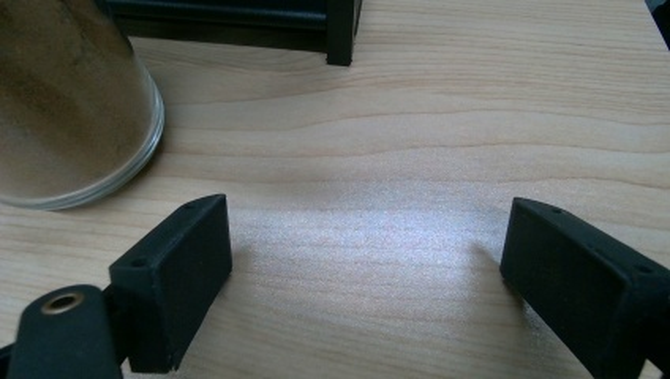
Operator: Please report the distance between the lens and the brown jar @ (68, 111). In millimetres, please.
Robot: Around 68 mm.
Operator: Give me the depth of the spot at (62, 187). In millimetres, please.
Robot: Around 78 mm.
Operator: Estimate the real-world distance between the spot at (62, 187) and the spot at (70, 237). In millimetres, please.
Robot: Around 18 mm.
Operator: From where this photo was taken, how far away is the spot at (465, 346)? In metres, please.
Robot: Around 0.073 m.
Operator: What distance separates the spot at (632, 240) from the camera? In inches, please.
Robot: Around 3.2 in.
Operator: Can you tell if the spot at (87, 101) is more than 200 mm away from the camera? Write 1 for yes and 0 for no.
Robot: 0
